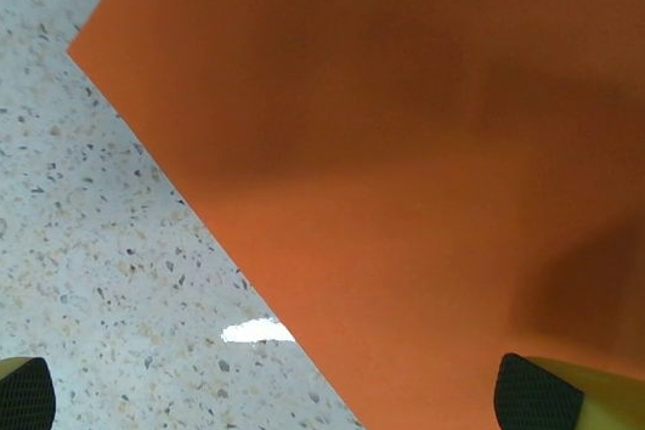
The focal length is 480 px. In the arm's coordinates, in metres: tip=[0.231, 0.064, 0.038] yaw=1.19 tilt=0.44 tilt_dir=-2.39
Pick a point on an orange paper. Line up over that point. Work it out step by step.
Orange paper: at (394, 102)
Spot straight below the gripper: (323, 307)
Offset right in the picture ≈ 0.015 m
Offset up in the picture ≈ 0.051 m
Picture right, in the arm's axes = (cos(yaw), sin(yaw)) = (cos(1.19), sin(1.19)) = (0.372, 0.928)
Picture up, in the arm's axes = (-sin(yaw), cos(yaw)) = (-0.928, 0.372)
Move = offset right * picture right + offset up * picture up = 0.015 * (0.372, 0.928) + 0.051 * (-0.928, 0.372) = (-0.042, 0.033) m
Goal = tip + move = (0.231, 0.064) + (-0.042, 0.033) = (0.189, 0.097) m
Length of the move = sqrt((-0.042)^2 + 0.033^2) = 0.053 m
Lined up before moving (within 0.02 m)? 0.053 >= 0.02, so no
